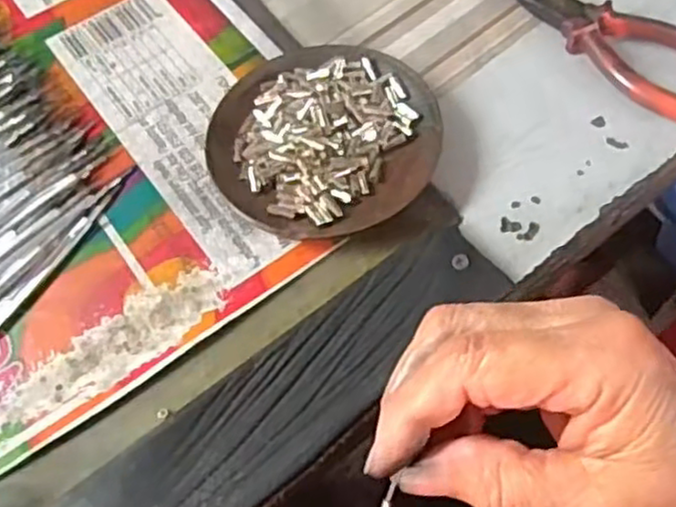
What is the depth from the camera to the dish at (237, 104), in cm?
37.2
